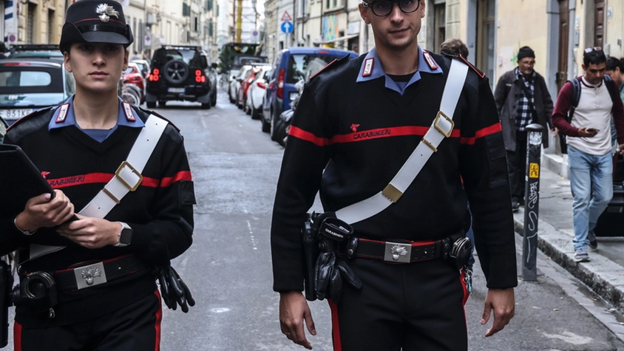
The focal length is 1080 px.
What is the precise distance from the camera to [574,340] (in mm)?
6568

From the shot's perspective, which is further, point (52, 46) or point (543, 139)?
point (52, 46)

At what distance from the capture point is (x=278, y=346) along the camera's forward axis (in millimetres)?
6300

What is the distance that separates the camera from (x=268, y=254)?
933cm

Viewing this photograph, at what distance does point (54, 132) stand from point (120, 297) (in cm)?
52

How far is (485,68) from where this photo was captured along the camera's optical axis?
21.0 meters

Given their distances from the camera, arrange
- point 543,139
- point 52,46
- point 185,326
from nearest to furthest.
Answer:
point 185,326 < point 543,139 < point 52,46

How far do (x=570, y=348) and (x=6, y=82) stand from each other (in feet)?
27.2

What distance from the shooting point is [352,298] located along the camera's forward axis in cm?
319

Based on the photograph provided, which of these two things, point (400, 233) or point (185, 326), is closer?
point (400, 233)

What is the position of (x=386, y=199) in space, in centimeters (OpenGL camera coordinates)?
(22, -7, -319)

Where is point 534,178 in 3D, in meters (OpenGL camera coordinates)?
(1.77, -0.02, -8.58)

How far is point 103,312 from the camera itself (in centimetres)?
311

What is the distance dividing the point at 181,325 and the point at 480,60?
1518 centimetres

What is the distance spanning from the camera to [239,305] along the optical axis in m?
7.33

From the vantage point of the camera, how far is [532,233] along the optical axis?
8.44 metres

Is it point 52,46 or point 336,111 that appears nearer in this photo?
point 336,111

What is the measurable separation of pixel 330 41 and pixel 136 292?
116 ft

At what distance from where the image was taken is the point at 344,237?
10.5ft

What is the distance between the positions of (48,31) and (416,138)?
33304mm

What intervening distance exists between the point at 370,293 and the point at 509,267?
457 mm

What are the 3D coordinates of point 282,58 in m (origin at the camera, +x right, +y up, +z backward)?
(-0.61, 2.39, -22.01)

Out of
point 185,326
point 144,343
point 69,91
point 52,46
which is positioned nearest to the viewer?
point 144,343
